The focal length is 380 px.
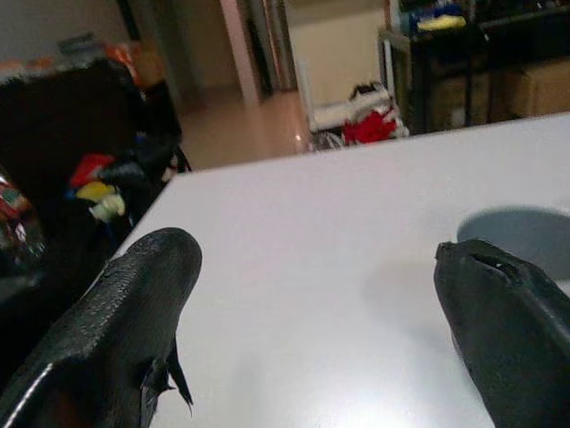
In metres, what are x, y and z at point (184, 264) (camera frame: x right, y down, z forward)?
(-0.024, 0.012, 0.091)

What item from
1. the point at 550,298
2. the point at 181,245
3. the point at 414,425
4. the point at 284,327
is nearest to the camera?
the point at 550,298

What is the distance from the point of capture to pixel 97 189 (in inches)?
54.31

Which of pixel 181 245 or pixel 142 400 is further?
pixel 181 245

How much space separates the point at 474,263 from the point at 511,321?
0.052 feet

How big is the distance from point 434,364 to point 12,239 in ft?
4.108

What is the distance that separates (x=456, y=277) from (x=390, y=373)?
0.577 feet

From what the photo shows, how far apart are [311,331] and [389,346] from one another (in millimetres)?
57

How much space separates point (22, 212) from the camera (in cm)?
123.4

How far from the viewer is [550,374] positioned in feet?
0.203

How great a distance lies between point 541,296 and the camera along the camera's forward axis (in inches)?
2.62

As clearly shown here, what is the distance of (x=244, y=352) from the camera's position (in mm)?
281

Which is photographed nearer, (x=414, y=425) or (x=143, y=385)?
(x=143, y=385)

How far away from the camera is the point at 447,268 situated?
9.6 cm

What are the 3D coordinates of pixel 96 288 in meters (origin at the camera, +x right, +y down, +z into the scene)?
(-0.034, 0.014, 0.069)

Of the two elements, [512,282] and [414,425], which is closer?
[512,282]

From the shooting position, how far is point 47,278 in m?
0.895

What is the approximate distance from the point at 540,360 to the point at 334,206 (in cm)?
37.3

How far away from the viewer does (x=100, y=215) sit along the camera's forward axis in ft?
3.569

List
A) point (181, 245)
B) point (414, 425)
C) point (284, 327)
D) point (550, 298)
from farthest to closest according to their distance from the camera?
1. point (284, 327)
2. point (414, 425)
3. point (181, 245)
4. point (550, 298)

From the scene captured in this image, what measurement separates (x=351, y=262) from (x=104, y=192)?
4.009 ft

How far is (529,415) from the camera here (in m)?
0.066

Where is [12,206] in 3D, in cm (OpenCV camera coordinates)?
(-87.5, -2.2, 122.1)
